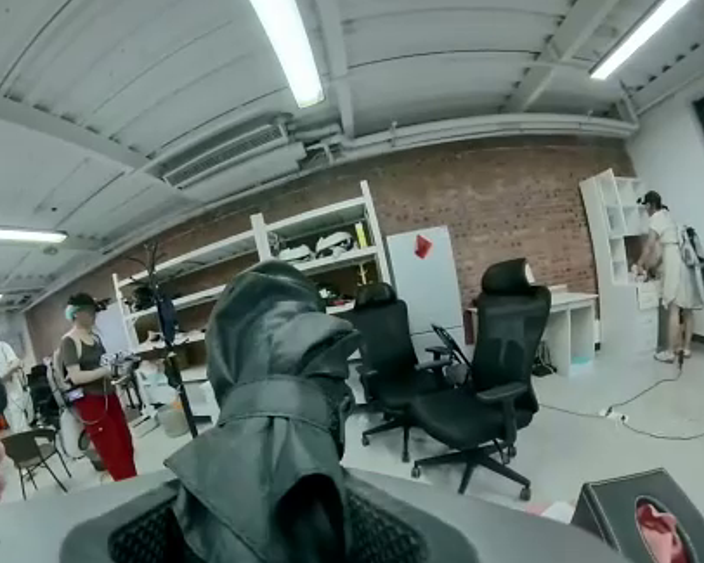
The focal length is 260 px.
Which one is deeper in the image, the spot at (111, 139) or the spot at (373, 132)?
the spot at (373, 132)

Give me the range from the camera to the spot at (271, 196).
300 centimeters

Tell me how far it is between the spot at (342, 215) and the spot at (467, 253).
140 centimeters

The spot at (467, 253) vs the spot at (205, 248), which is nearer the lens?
the spot at (205, 248)

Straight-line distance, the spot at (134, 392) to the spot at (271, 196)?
355 centimeters

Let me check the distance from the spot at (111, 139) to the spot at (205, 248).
135 centimeters

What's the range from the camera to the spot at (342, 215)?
257 centimeters

